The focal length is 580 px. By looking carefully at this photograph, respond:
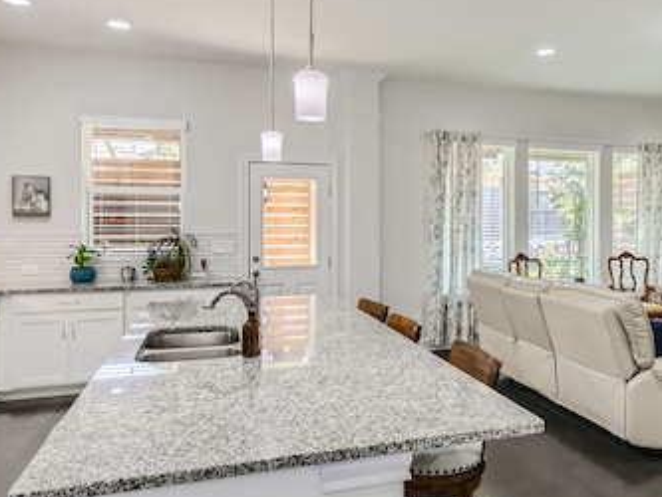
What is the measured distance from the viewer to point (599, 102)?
6770 millimetres

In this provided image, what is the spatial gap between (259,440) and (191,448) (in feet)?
0.52

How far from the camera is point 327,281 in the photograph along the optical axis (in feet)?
19.8

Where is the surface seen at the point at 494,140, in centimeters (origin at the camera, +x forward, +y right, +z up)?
(647, 190, 125)

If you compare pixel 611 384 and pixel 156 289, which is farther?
pixel 156 289

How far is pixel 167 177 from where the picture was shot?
5728 mm

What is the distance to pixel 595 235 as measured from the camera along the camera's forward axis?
22.4 ft

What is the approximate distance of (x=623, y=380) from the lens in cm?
344

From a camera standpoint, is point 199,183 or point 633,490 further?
point 199,183

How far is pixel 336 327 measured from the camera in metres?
2.99

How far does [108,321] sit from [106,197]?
118 cm

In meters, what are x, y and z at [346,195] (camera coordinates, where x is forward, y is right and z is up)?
(5.98, 0.19, 0.55)

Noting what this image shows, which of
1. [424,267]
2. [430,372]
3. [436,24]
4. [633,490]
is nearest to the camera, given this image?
[430,372]

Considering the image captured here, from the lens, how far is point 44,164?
5.52 meters

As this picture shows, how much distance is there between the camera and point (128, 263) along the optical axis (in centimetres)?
567

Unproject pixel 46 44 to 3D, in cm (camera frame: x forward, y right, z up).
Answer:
(538, -240, 177)

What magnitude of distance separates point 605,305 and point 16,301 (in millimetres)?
4417

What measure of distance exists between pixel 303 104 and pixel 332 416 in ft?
4.49

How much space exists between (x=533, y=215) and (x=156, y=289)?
13.8 ft

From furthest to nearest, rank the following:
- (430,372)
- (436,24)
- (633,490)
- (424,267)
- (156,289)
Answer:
1. (424,267)
2. (156,289)
3. (436,24)
4. (633,490)
5. (430,372)

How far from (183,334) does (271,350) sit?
26.5 inches

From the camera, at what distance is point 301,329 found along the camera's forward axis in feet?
9.77

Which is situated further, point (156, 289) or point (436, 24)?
point (156, 289)
